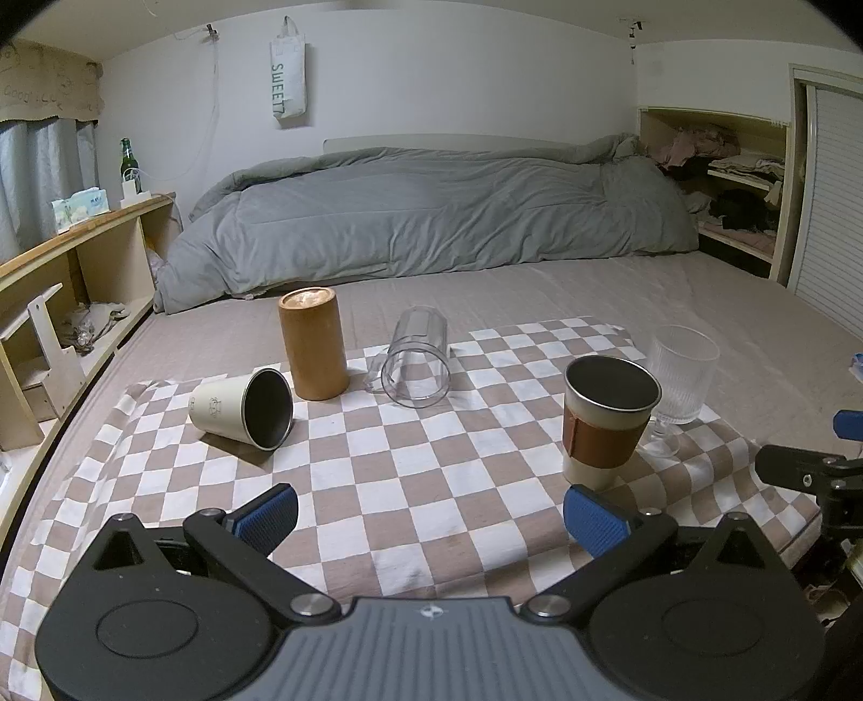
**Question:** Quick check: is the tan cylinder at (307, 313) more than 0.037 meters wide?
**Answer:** Yes.

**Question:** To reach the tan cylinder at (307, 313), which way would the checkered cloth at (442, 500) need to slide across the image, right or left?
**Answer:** left

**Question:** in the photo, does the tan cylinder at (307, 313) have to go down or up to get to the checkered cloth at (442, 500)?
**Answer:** down

